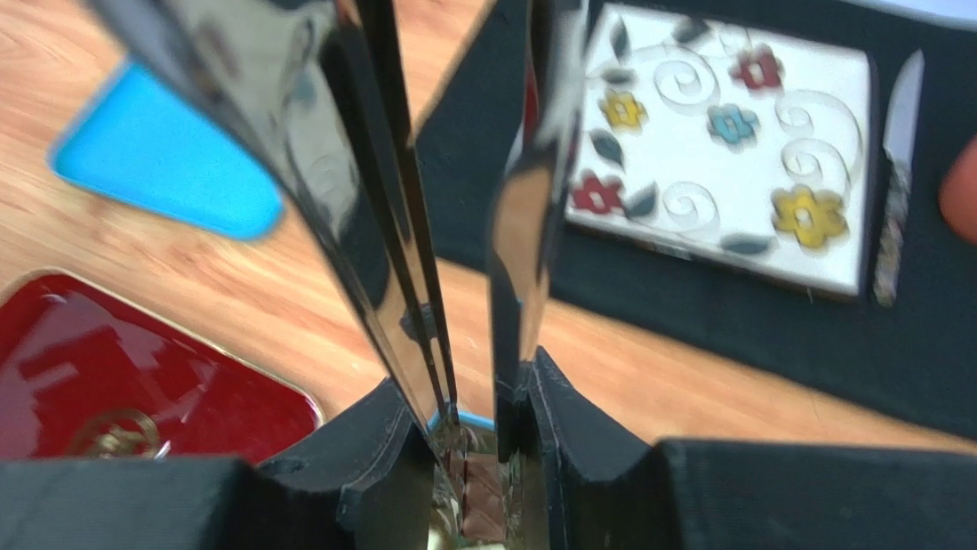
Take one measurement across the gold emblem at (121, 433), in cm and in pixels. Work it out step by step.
Physical size ≈ 5.0 cm
Endpoints: (78, 433), (158, 433)
Size in pixels = 158 - 78 = 80 px
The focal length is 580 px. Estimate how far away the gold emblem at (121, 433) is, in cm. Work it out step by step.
Depth = focal length × physical size / size in pixels = 580 × 5.0 / 80 = 36.2 cm
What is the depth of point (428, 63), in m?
0.464
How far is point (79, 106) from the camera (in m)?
0.455
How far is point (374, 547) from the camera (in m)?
0.069
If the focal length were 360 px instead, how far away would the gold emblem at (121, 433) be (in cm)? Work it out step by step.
Depth = focal length × physical size / size in pixels = 360 × 5.0 / 80 = 22.5 cm
